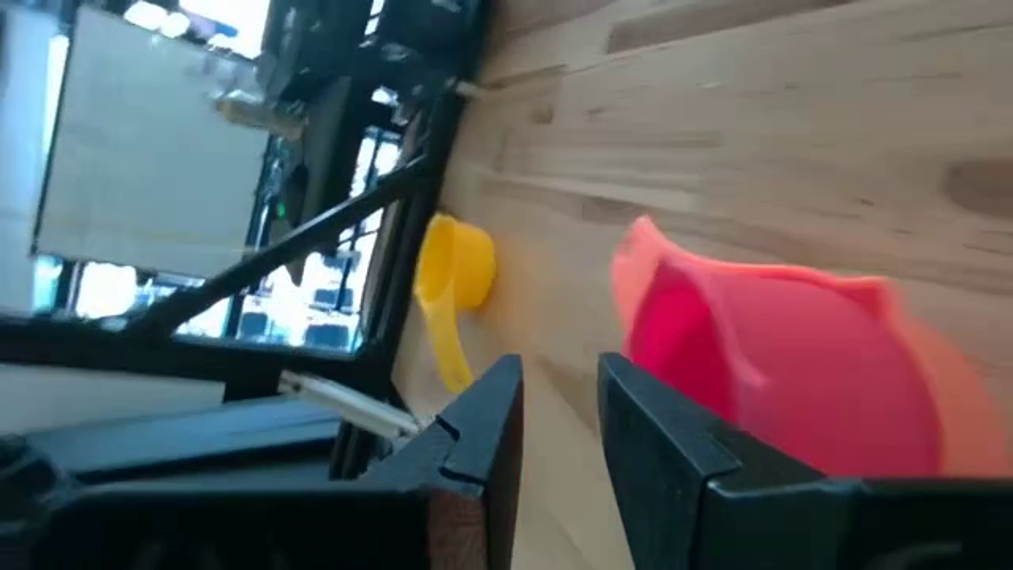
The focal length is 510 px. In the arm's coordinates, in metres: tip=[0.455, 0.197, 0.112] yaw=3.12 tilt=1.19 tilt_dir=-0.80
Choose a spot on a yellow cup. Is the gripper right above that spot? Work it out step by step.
Yellow cup: pixel (455, 274)
Going straight down, the gripper lands at: (869, 408)
Offset right in the image ~ -0.231 m
Offset up in the image ~ 0.115 m
Image right, in the arm's axes = (cos(yaw), sin(yaw)) = (cos(3.12), sin(3.12)) = (-1.000, 0.022)
Image up, in the arm's axes = (-sin(yaw), cos(yaw)) = (-0.022, -1.000)
Move = offset right * image right + offset up * image up = -0.231 * (-1.000, 0.022) + 0.115 * (-0.022, -1.000) = (0.228, -0.120) m
Goal = tip + move = (0.455, 0.197) + (0.228, -0.120) = (0.683, 0.077) m
Distance to move = sqrt(0.228**2 + (-0.120)**2) = 0.258 m
Lined up (within 0.02 m)? 0.258 >= 0.02, so no
